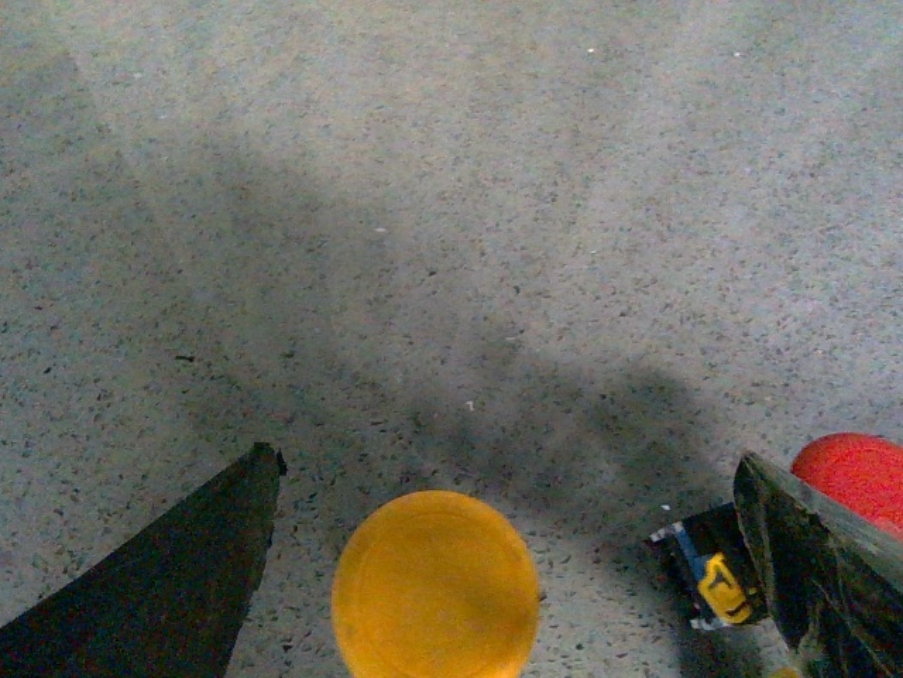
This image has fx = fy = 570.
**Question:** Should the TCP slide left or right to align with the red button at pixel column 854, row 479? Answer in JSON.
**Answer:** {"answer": "right"}

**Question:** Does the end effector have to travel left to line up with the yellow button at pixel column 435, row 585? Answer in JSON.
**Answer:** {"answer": true}

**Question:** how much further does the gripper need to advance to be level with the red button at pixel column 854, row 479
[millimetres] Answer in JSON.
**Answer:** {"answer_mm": 10}

